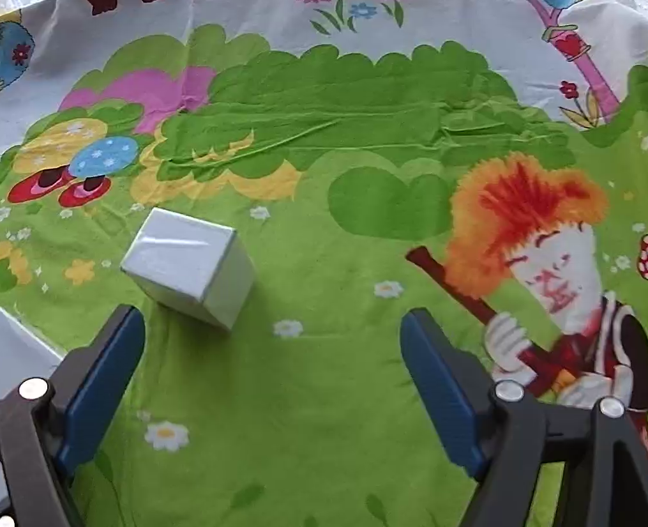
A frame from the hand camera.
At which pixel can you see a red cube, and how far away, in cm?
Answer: I can't answer that: there isn't a red cube in the photo.
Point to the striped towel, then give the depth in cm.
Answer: I don't see a striped towel.
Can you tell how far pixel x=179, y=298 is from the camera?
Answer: Estimated at 15.3 centimetres.
